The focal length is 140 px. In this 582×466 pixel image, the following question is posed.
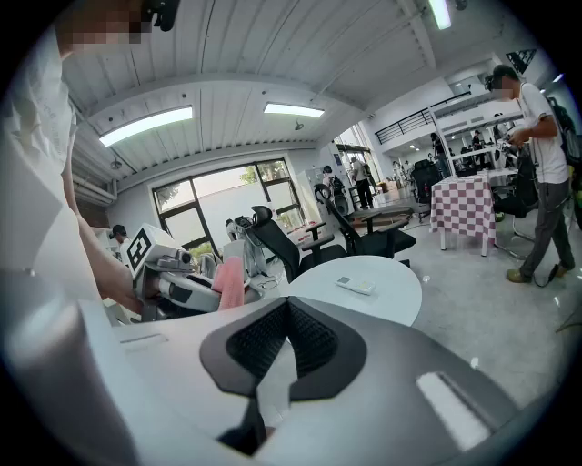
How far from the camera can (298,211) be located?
163.61 inches

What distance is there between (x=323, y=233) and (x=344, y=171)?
2717mm

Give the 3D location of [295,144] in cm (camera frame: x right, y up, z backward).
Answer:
(16.6, 261.6, -381.1)

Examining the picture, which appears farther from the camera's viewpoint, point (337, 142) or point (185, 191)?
point (337, 142)

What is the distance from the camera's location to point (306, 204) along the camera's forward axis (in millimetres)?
3962

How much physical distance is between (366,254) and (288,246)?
2.365ft

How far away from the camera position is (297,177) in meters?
3.85

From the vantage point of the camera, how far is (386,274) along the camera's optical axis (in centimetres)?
42.7

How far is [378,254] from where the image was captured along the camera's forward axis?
999 millimetres

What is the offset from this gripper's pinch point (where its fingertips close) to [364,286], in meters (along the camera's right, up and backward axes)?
(0.248, -0.130, -0.286)

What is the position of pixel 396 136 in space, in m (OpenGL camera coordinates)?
(4.045, 3.527, -3.780)

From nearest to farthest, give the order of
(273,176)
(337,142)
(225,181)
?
(225,181) < (273,176) < (337,142)

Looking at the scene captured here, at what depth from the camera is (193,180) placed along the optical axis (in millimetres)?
2806

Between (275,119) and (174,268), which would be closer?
(174,268)

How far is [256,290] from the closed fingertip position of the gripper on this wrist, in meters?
1.20

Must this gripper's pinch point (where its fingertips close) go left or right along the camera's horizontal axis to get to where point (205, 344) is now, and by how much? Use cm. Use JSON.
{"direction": "left", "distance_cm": 2.9}

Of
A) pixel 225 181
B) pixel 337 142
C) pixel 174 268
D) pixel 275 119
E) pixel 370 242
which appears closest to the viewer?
pixel 174 268

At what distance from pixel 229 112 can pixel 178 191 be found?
81.73 inches

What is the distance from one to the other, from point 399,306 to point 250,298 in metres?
1.09

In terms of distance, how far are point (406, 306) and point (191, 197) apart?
12.256 ft

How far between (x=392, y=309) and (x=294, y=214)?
386.0 centimetres

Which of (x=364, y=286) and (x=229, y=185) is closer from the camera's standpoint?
(x=364, y=286)

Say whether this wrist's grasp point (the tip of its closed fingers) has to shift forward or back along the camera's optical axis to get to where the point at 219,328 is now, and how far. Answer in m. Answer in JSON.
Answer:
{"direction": "back", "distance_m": 0.048}

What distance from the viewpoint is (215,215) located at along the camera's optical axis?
304.7 cm

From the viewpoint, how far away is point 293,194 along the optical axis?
4095 millimetres

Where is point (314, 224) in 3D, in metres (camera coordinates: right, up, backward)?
(0.679, 0.144, -3.755)

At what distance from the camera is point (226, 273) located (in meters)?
0.17
